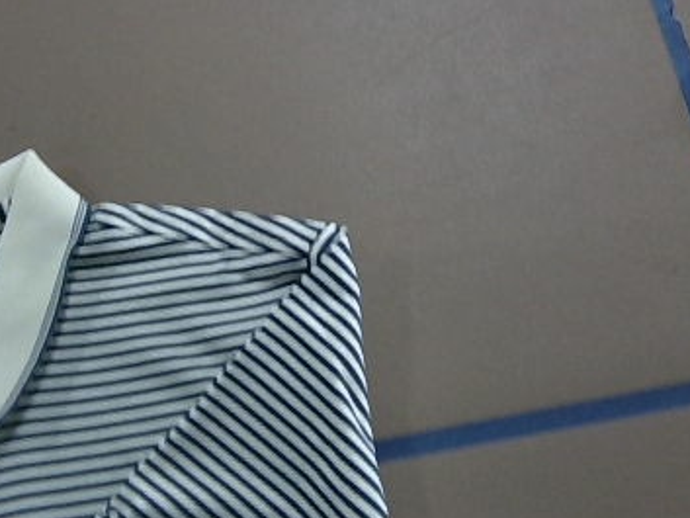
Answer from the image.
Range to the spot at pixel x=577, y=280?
41.0cm
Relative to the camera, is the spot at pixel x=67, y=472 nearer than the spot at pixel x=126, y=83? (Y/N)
Y
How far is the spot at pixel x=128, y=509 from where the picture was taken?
37.3cm
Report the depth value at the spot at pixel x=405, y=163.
42.9cm
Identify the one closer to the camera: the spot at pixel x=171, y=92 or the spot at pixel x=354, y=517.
the spot at pixel x=354, y=517
